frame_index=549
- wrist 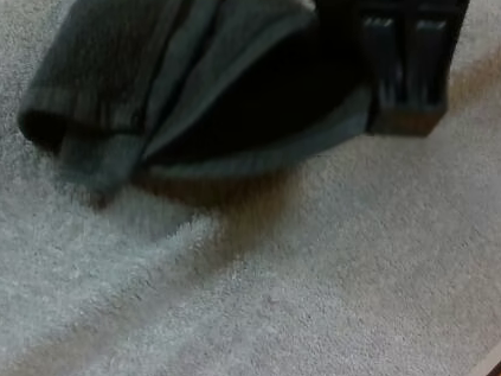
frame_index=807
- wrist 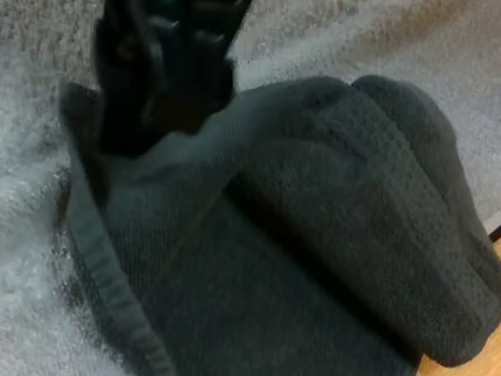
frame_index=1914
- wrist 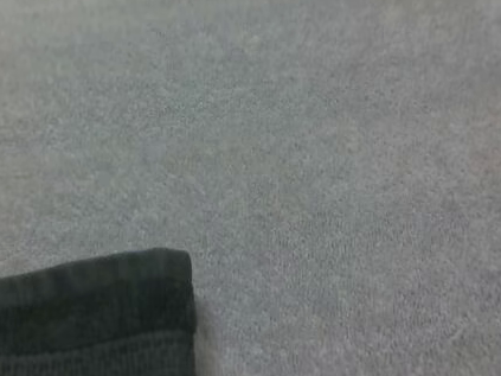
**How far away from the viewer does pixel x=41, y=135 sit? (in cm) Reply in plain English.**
33.8 cm, roughly.

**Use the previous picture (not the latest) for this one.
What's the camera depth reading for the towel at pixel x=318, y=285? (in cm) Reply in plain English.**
Estimated at 35.0 cm.

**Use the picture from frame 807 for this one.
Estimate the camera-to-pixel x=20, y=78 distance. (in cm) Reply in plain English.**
Around 34.2 cm.

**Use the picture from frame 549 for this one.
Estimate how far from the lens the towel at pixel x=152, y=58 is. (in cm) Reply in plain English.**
Its depth is about 33.8 cm.

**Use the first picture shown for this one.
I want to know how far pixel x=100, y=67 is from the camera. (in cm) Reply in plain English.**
That's 34.1 cm.

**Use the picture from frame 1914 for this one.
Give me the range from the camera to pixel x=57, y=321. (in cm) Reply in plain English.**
Looks like 28.9 cm.

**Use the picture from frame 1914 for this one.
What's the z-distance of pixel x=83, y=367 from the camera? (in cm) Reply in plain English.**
Roughly 28.2 cm from the viewpoint.

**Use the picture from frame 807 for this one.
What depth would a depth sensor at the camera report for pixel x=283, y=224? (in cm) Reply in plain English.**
Roughly 34.5 cm from the viewpoint.

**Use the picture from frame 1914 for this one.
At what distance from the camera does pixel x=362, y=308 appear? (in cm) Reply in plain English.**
31.5 cm from the camera.

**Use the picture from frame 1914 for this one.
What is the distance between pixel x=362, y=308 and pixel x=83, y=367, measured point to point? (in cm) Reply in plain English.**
approx 12.1 cm

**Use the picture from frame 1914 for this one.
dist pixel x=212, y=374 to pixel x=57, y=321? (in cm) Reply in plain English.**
About 6.7 cm.

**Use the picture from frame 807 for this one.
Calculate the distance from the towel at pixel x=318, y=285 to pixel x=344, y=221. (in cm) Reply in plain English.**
Looks like 3.8 cm.

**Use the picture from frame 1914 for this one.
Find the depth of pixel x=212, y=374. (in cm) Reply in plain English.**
Estimated at 29.5 cm.

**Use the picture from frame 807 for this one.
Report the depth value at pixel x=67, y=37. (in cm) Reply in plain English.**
Roughly 35.7 cm.

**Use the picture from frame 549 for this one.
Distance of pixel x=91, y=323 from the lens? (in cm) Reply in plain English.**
Close to 33.1 cm.

